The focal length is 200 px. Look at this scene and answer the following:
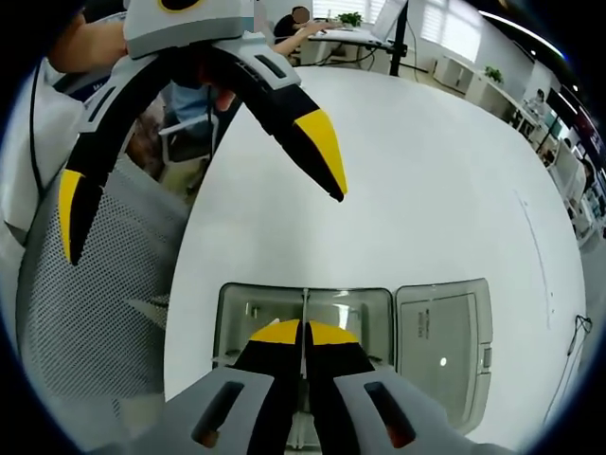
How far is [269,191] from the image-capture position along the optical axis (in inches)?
8.60

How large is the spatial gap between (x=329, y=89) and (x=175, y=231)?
403mm

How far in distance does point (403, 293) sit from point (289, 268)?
99mm

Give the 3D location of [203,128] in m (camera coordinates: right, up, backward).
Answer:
(-0.417, 0.431, -0.679)

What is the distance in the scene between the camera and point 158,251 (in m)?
0.178

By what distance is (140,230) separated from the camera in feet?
0.519

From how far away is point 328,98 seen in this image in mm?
332

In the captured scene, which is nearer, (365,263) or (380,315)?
(380,315)

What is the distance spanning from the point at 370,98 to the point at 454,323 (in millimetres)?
421

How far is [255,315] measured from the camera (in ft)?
0.512

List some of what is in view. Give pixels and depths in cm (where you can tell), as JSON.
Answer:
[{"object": "lid", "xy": [446, 331], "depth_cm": 11.9}, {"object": "clear divider", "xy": [305, 302]}, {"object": "box", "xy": [238, 302], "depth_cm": 12.9}]

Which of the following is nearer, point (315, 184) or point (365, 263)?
point (365, 263)

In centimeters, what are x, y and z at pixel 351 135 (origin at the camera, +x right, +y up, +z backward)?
(7.2, 14.4, -26.7)

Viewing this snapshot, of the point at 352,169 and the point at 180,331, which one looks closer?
the point at 180,331

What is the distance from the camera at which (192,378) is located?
0.412 feet

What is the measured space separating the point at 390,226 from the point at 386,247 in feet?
0.085

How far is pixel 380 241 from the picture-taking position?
0.187 metres

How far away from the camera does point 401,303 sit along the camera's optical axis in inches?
4.96
